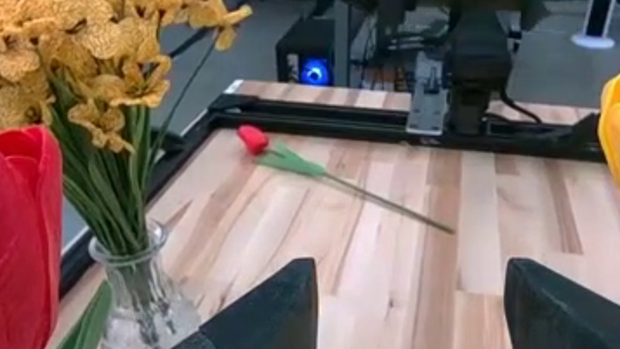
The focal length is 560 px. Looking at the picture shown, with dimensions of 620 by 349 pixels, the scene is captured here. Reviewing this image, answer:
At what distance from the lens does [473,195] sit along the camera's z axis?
67.2cm

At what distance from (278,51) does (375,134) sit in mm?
1635

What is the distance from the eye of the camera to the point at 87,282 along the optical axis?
557 mm

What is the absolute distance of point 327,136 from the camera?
32.14 inches

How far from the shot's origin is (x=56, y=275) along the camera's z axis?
4.05 inches

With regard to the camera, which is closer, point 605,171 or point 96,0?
point 96,0

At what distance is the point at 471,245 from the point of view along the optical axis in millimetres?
587

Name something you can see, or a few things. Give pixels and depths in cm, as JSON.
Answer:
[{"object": "loose red tulip", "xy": [254, 141], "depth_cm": 77.0}]

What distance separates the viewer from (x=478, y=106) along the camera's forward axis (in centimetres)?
75.0

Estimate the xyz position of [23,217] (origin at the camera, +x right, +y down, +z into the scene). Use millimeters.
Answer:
(-44, 7, 92)

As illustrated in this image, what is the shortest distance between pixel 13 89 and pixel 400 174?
0.518 m

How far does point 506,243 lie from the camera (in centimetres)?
58.8

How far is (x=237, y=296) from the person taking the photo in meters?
0.535

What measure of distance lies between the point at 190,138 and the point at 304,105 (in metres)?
0.185

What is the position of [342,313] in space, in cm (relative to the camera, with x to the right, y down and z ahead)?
(3.1, 12.6, 50.8)

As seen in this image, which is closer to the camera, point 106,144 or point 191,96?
point 106,144

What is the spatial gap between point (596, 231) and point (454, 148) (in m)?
0.234
